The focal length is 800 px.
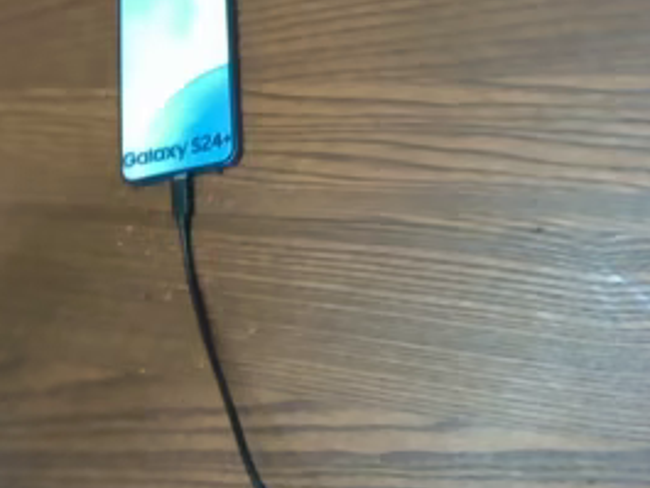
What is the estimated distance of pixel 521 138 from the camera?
37.9 centimetres

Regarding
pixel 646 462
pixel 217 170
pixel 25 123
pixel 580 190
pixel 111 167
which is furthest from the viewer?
pixel 25 123

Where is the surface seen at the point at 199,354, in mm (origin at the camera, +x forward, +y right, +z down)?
(423, -67, 58)

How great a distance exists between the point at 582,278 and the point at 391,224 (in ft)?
0.305

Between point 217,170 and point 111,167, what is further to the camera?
point 111,167

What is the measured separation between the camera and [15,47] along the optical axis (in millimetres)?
511

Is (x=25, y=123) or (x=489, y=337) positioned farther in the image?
(x=25, y=123)

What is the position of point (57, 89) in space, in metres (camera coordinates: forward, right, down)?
(0.491, -0.168, -0.097)

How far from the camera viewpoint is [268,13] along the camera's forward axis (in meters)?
0.441

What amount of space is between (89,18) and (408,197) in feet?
0.799

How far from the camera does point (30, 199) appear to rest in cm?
48.4

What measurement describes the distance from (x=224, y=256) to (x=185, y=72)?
0.109 meters

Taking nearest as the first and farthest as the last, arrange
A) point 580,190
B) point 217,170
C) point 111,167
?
point 580,190 < point 217,170 < point 111,167

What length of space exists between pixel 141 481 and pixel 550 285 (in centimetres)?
23.4

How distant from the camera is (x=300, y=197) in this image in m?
0.416

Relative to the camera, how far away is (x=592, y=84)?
370 millimetres

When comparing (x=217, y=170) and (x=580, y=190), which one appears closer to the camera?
(x=580, y=190)

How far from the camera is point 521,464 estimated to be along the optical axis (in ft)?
1.166

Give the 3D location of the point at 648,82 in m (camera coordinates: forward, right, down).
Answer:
(0.361, 0.146, -0.073)

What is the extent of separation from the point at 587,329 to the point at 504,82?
0.404ft

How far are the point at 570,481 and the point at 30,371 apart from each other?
30.1cm

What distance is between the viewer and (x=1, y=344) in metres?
0.474

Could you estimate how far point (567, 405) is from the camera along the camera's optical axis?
35.2 centimetres
